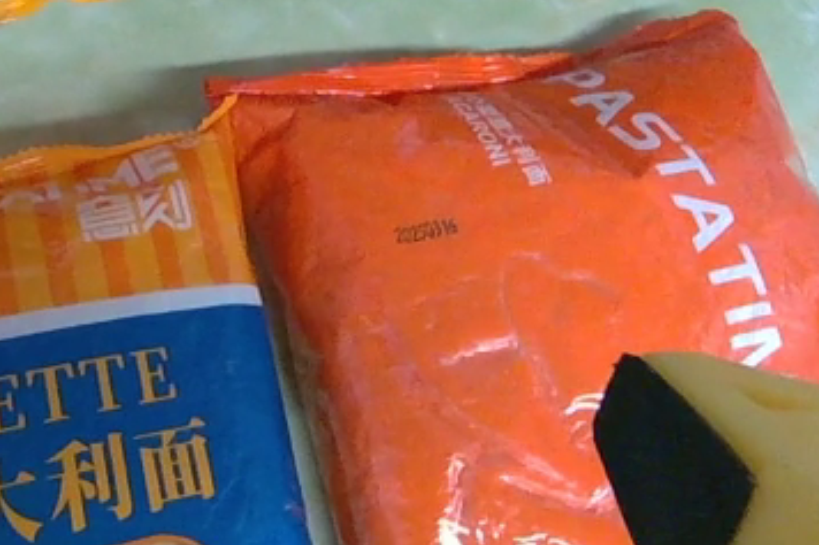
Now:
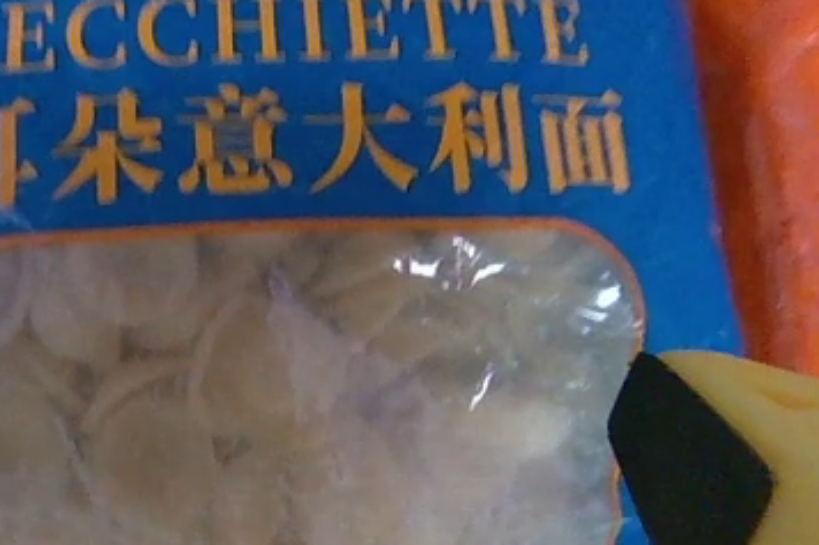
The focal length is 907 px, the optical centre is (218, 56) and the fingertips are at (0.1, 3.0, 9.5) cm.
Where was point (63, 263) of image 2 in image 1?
out of view
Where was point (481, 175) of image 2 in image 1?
[95, 513]
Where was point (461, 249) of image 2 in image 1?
out of view
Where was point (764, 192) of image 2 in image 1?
[344, 452]
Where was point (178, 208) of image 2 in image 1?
out of view
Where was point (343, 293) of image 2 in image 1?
out of view
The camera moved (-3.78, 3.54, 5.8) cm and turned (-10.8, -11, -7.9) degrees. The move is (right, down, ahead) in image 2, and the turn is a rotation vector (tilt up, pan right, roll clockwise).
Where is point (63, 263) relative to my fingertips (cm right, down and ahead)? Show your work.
Same point in image 1: out of view, so can't triangulate
Depth: about 12.9 cm
Right of the camera = (x - centre x) * depth / focal length = (63 - 218) * 12.9 / 907 = -2.2 cm
Down from the camera = (y - centre y) * depth / focal length = (263 - 56) * 12.9 / 907 = 2.9 cm
Offset = (right, down, depth) - fingertips = (-2.2, 2.9, 12.9) - (0.1, 3.0, 9.5) = (-2.3, -0.1, 3.4) cm
Is that point where the fingertips would close? no
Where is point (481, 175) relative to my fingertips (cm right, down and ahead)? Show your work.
Same point in image 1: (95, 513)
Lens distortion: small
Without the rotation = (95, 513) rotated by (10.8, 11, 7.9) degrees = (227, 303)
Shift in x = 227 - 481 = -254 px
Pixels from centre = 227 - 218 = 9 px
Depth = (focal length * move right - pixels from centre * move ahead) / shift = (907 * (-3.78) - 9 * 5.8) / (-254) = (-3428.46 - 52.2) / (-254) = -3480.66 / (-254) = 13.7 cm
Right of the camera = (x - centre x) * depth / focal length = (481 - 218) * 13.7 / 907 = 4.0 cm
Down from the camera = (y - centre y) * depth / focal length = (175 - 56) * 13.7 / 907 = 1.8 cm
Offset = (right, down, depth) - fingertips = (4.0, 1.8, 13.7) - (0.1, 3.0, 9.5) = (3.9, -1.2, 4.2) cm
Is that point where the fingertips would close? no
